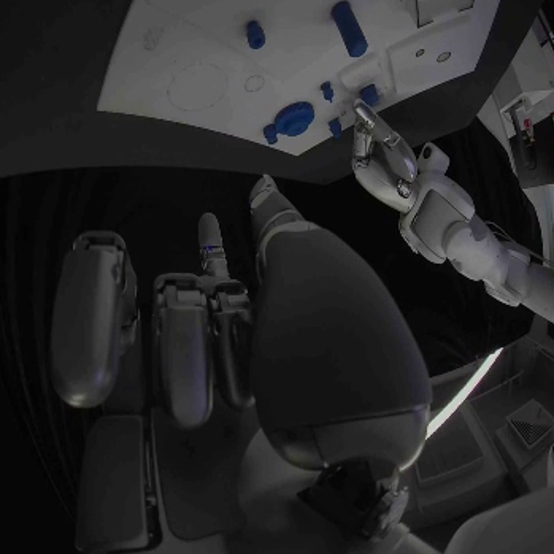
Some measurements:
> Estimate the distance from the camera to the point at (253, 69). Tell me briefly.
17.2 cm.
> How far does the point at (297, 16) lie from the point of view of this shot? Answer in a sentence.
It's roughly 11.4 cm from the lens.
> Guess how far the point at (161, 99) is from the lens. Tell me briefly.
16.2 cm, roughly.
